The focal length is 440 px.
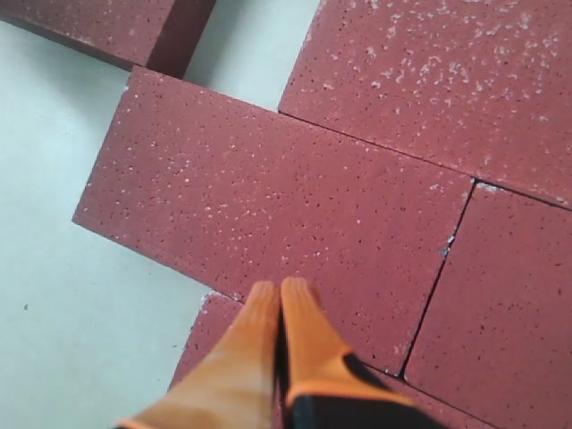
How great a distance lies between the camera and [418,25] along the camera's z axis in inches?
10.58

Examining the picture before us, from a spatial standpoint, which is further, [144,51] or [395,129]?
[144,51]

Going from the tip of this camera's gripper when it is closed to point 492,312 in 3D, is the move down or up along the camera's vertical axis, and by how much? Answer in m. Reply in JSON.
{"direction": "down", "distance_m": 0.030}

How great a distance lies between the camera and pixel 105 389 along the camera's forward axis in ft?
1.124

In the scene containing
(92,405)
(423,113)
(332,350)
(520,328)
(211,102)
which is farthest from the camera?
(92,405)

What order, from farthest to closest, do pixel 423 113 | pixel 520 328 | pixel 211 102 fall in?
pixel 211 102, pixel 423 113, pixel 520 328

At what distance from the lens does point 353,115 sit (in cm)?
27.3

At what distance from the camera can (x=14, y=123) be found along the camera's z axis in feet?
1.299

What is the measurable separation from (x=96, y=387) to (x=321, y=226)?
226mm

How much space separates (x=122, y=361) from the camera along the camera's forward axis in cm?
34.1

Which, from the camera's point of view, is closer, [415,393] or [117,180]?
[415,393]

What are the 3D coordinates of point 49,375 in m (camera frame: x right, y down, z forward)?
(-0.188, 0.144, 0.356)

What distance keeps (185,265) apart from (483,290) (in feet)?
0.588

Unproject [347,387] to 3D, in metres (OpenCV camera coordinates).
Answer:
(0.010, 0.030, 0.070)

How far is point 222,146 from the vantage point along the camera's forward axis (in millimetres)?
292

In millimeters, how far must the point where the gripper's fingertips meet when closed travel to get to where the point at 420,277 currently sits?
151

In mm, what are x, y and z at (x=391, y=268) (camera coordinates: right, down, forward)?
(62, 42, 254)

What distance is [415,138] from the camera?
26.1 cm

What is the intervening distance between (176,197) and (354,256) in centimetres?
12.4

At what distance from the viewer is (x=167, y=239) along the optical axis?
0.964ft

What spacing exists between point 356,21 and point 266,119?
0.083m

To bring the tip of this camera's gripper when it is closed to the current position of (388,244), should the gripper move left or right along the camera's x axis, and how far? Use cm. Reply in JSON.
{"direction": "right", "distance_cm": 6.1}

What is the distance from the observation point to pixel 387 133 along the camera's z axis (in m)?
0.266

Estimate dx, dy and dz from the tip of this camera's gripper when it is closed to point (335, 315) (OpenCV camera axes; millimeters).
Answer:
(30, 38, 139)

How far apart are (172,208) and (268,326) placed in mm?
219

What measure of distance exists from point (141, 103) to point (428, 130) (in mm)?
195

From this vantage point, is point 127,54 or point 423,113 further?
point 127,54
